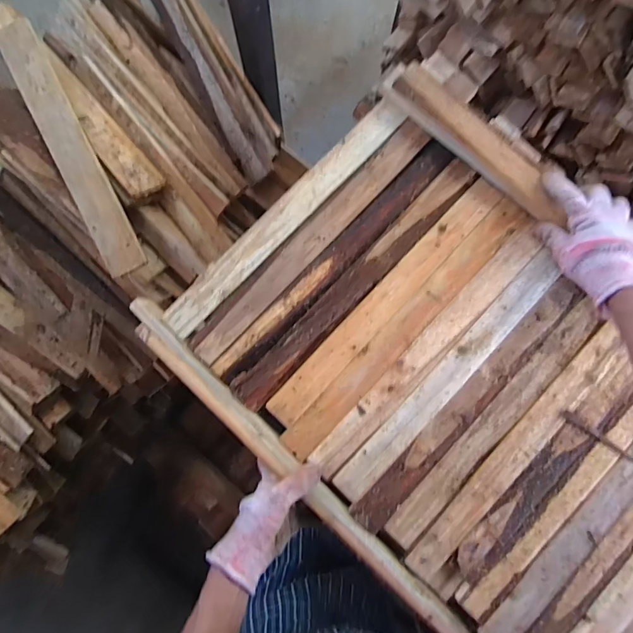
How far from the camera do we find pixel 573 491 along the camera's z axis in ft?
1.621

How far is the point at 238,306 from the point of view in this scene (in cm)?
51.1

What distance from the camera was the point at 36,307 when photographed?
39.92 inches

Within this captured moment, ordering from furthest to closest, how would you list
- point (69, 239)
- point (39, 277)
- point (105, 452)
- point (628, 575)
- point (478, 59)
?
point (105, 452)
point (478, 59)
point (39, 277)
point (69, 239)
point (628, 575)

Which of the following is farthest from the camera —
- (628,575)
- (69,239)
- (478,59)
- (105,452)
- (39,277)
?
(105,452)

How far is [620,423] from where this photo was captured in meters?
0.504

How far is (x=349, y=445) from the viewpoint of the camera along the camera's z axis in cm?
49.5

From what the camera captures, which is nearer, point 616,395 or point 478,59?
point 616,395

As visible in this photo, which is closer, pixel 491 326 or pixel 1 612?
pixel 491 326

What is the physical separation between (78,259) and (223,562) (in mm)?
730

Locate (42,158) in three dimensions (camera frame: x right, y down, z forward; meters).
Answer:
(-0.504, -0.290, 0.739)

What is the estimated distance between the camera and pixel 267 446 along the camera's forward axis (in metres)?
0.498

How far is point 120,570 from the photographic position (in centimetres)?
166.0

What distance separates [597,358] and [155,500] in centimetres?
159.8

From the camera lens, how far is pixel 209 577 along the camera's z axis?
43.1cm

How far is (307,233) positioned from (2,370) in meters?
1.015

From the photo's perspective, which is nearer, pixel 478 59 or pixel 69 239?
pixel 69 239

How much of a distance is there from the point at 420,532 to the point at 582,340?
316 mm

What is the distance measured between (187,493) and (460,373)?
1139 mm

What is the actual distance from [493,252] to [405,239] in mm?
118

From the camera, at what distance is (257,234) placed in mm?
522

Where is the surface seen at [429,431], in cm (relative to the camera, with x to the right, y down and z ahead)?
(14.0, 14.2, 49.9)

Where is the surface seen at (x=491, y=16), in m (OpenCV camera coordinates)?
(0.445, -0.763, 1.021)
